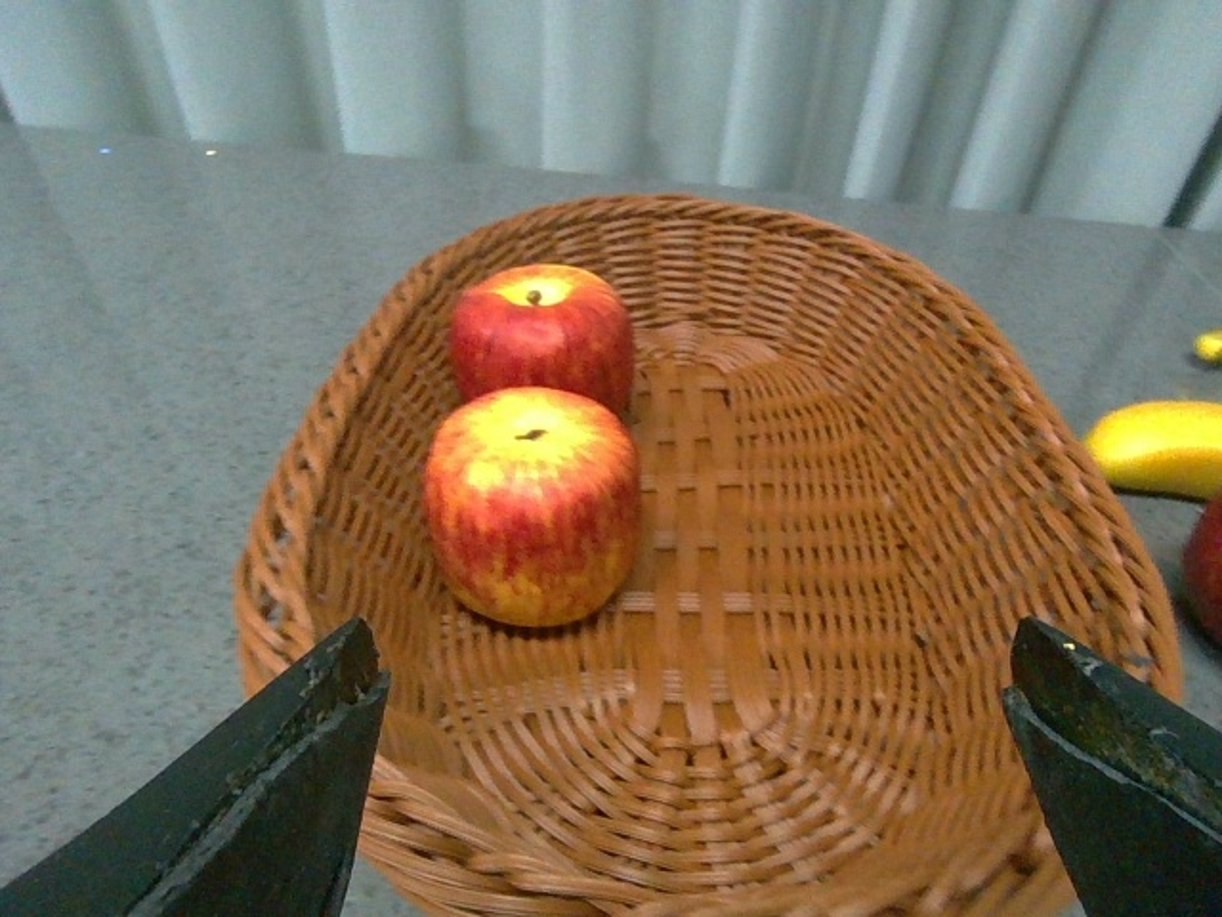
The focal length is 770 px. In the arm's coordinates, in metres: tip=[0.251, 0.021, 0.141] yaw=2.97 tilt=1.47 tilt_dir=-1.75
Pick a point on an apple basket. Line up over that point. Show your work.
Apple basket: pixel (770, 734)
Where the gripper would land: (638, 878)
Offset right in the picture: about 0.043 m
Offset up in the picture: about 0.062 m
Picture right, in the arm's axes = (cos(yaw), sin(yaw)) = (cos(2.97), sin(2.97)) = (-0.985, 0.171)
Picture up, in the arm's axes = (-sin(yaw), cos(yaw)) = (-0.171, -0.985)
Move = offset right * picture right + offset up * picture up = 0.043 * (-0.985, 0.171) + 0.062 * (-0.171, -0.985) = (-0.053, -0.054) m
Target = tip + move = (0.251, 0.021) + (-0.053, -0.054) = (0.198, -0.033) m
Length of the move = sqrt((-0.053)^2 + (-0.054)^2) = 0.076 m
Already lined up (within 0.02 m)? 0.076 >= 0.02, so no
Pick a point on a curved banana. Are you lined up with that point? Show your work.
Curved banana: pixel (1156, 447)
Where the gripper would land: (638, 878)
Offset right in the picture: about 0.221 m
Offset up in the picture: about 0.187 m
Picture right, in the arm's axes = (cos(yaw), sin(yaw)) = (cos(2.97), sin(2.97)) = (-0.985, 0.171)
Picture up, in the arm's axes = (-sin(yaw), cos(yaw)) = (-0.171, -0.985)
Move = offset right * picture right + offset up * picture up = 0.221 * (-0.985, 0.171) + 0.187 * (-0.171, -0.985) = (-0.250, -0.146) m
Target = tip + move = (0.251, 0.021) + (-0.250, -0.146) = (0.001, -0.125) m
Length of the move = sqrt((-0.250)^2 + (-0.146)^2) = 0.290 m
Lined up (within 0.02 m)? 0.290 >= 0.02, so no
